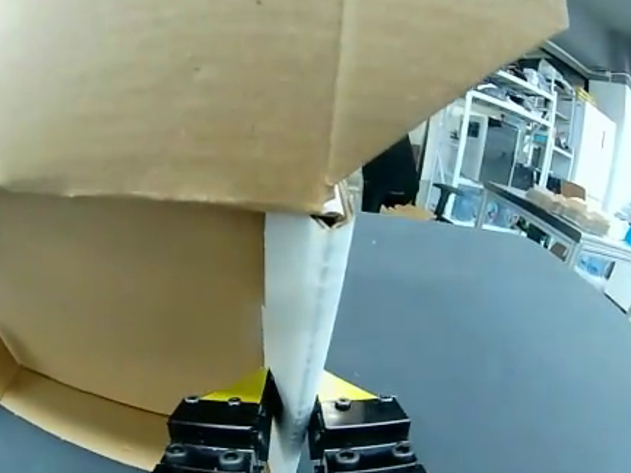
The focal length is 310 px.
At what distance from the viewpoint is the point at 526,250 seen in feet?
1.539

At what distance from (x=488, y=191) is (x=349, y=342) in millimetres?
1545

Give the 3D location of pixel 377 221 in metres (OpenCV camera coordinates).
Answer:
(0.101, -0.026, 0.497)

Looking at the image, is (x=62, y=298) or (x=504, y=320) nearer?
(x=62, y=298)

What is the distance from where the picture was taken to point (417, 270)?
34.1 centimetres

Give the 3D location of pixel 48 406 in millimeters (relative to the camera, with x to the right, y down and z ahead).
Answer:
(-155, 97, 107)

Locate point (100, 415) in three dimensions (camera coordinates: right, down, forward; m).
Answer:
(-0.116, 0.095, 0.115)

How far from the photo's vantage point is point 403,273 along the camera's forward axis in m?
0.331

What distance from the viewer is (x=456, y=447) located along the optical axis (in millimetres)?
131

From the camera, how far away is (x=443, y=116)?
2876mm

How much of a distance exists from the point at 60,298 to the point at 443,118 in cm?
339.8

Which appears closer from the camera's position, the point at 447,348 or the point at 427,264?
the point at 447,348

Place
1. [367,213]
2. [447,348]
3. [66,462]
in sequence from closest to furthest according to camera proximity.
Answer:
[66,462]
[447,348]
[367,213]

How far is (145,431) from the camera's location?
11.6cm

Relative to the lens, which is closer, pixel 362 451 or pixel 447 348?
pixel 362 451

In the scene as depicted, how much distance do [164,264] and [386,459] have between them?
0.090m

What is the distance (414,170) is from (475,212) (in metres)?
1.208

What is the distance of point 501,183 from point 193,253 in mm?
3168

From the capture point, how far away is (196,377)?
115mm

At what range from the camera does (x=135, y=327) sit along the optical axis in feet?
0.344

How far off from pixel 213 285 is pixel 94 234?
4.9 centimetres

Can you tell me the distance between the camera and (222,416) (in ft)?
0.230

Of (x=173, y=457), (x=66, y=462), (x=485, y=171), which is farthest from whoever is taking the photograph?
(x=485, y=171)
